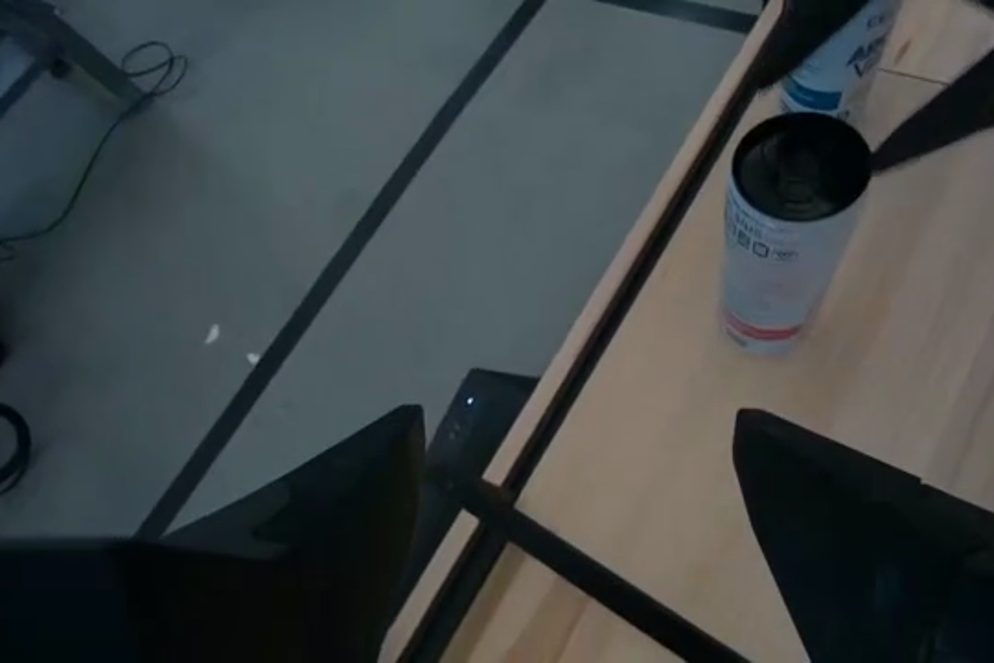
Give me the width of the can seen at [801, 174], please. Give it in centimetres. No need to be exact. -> 5
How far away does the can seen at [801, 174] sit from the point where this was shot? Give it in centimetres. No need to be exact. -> 24
